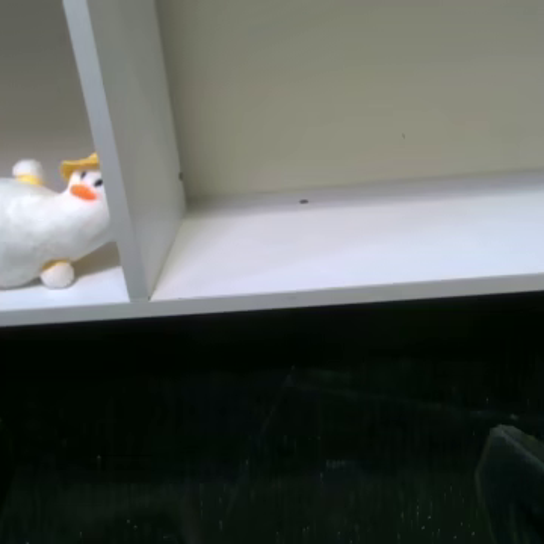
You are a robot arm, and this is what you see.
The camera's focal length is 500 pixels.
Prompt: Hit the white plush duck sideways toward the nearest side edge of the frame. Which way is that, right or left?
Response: left

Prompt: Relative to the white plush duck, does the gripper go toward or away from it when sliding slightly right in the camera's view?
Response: away from

